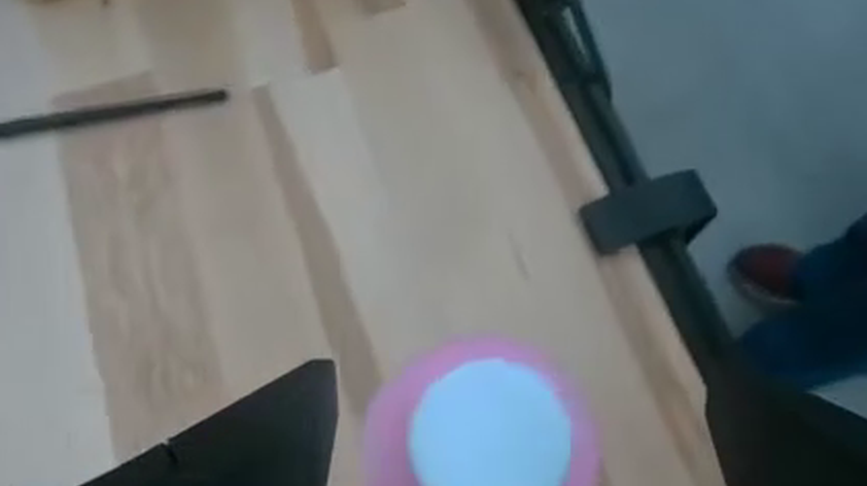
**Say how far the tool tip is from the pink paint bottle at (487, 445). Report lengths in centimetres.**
1.3 cm

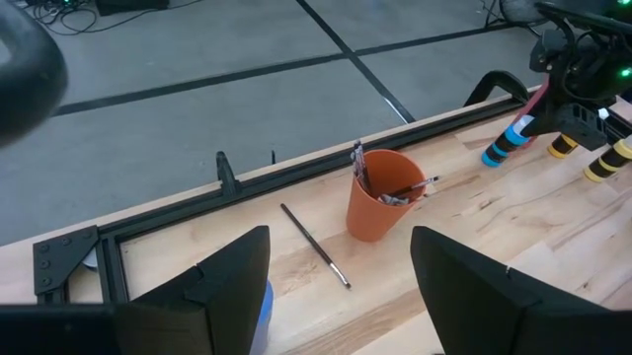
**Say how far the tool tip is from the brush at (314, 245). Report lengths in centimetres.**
30.5 cm

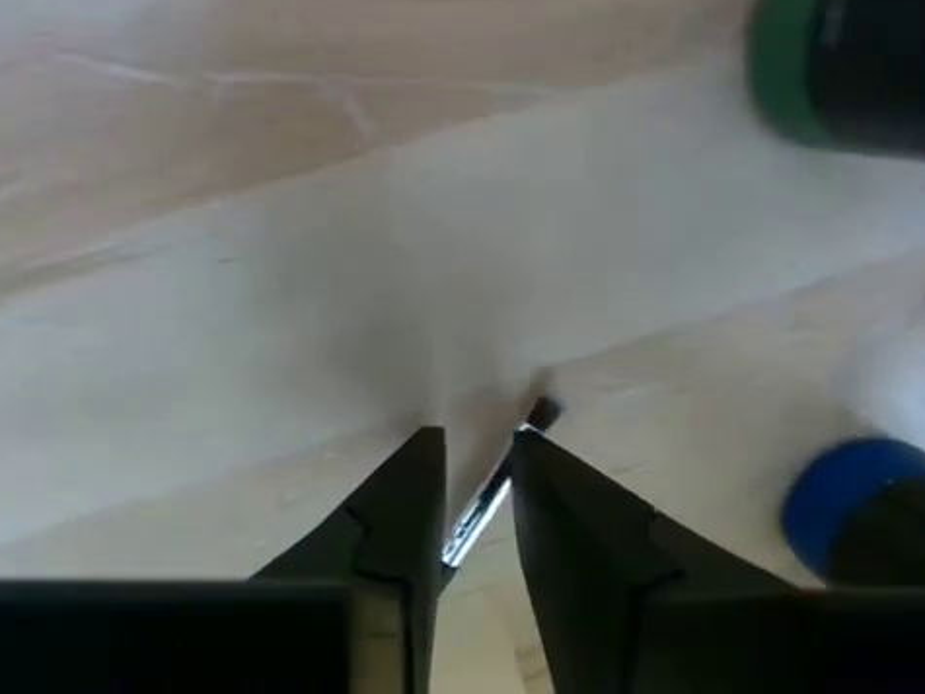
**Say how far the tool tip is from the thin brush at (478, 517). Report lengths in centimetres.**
1.5 cm

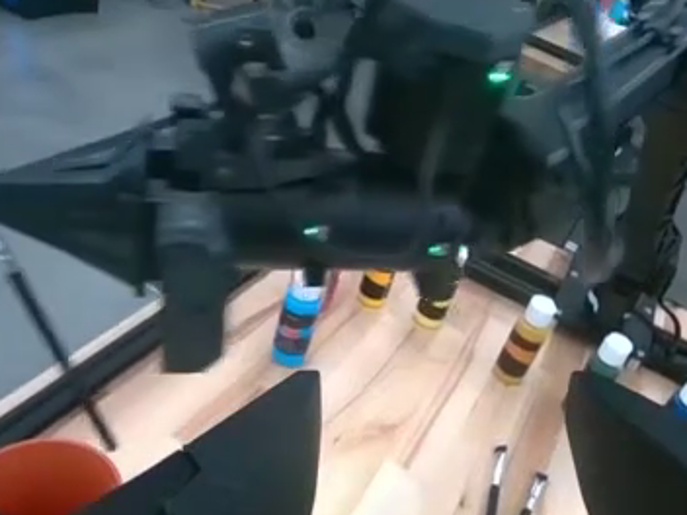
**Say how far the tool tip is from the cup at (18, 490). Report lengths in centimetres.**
33.8 cm

